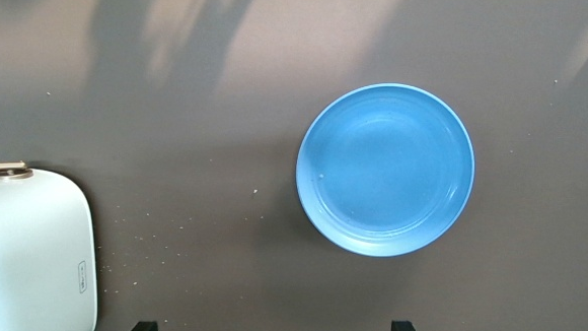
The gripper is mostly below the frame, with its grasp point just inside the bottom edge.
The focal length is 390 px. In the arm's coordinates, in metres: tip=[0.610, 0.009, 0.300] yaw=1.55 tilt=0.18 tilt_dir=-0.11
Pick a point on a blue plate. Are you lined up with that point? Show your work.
Blue plate: pixel (385, 170)
Where the gripper would land: (295, 167)
Gap right in the image ≈ 0.104 m
Gap up in the image ≈ -0.009 m
Image right, in the arm's axes = (cos(yaw), sin(yaw)) = (cos(1.55), sin(1.55)) = (0.021, 1.000)
Image up, in the arm's axes = (-sin(yaw), cos(yaw)) = (-1.000, 0.021)
Move = gap right · image right + gap up · image up = 0.104 · (0.021, 1.000) + (-0.009) · (-1.000, 0.021) = (0.011, 0.104) m
Goal = tip + move = (0.610, 0.009) + (0.011, 0.104) = (0.621, 0.113) m
Length of the move = √(0.011² + 0.104²) = 0.105 m
Lined up (within 0.02 m)? 0.105 ≥ 0.02, so no
